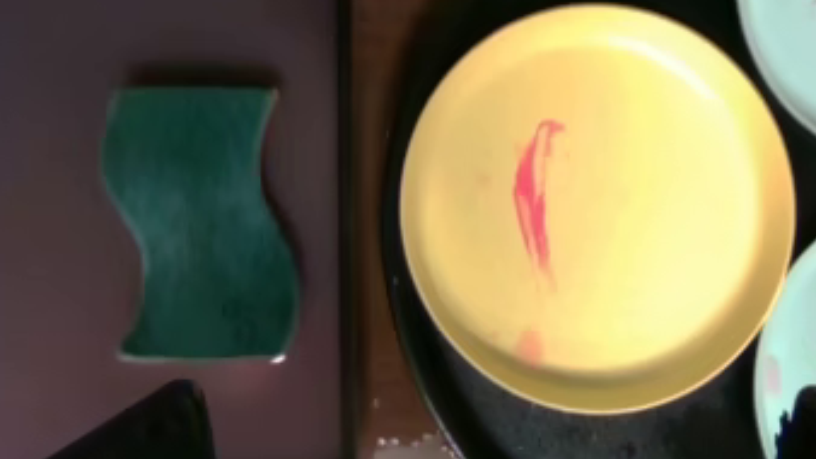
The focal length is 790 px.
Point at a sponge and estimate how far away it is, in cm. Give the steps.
Position in the image: (184, 131)
Edge pixels: (185, 87), (214, 356)
Span in the image = √((214 − 185)² + (356 − 87)²) = 271 px
Actual span ≈ 11.2 cm
Depth = focal length × actual span / span in the image = 790 × 11.2 / 271 = 32.6 cm
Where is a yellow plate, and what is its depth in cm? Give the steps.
Position in the image: (597, 179)
Edge pixels: (597, 6), (597, 411)
Span in the image = 411 − 6 = 405 px
Actual span ≈ 18.6 cm
Depth = focal length × actual span / span in the image = 790 × 18.6 / 405 = 36.3 cm
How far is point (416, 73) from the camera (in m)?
0.358
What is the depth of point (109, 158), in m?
0.326
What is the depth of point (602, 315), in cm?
37.1
